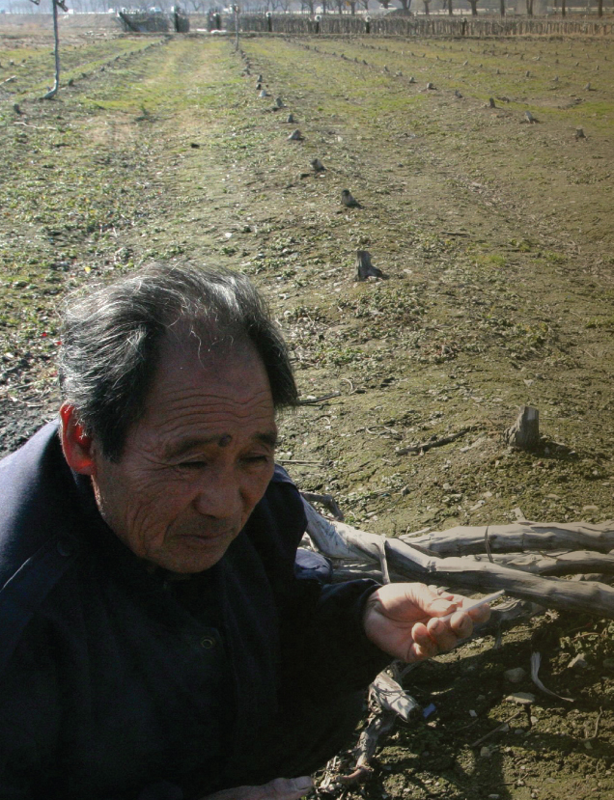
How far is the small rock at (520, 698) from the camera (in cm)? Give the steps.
Edges: (505, 697), (535, 699)
True size ≈ 9.3 cm
Size in the image = sqrt((535 - 505)^2 + (699 - 697)^2) = 30 px
Focal length ≈ 800 px
Depth = focal length * true size / size in the image = 800 * 9.3 / 30 = 248.0 cm
